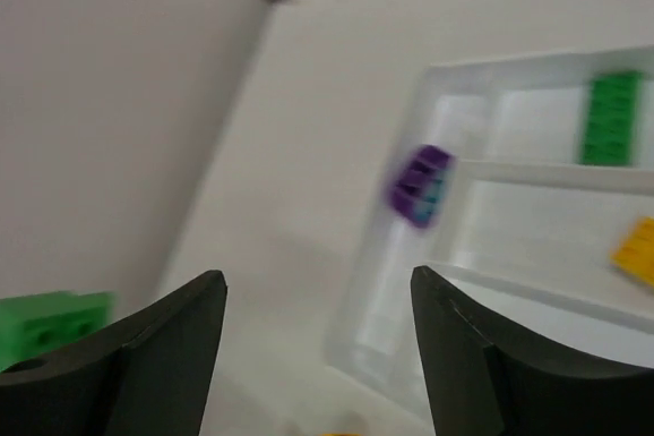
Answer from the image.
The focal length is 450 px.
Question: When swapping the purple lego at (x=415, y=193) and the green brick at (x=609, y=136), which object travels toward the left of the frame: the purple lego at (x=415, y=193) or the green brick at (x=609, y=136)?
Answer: the green brick

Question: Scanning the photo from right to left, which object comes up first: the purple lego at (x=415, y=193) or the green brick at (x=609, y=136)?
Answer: the green brick

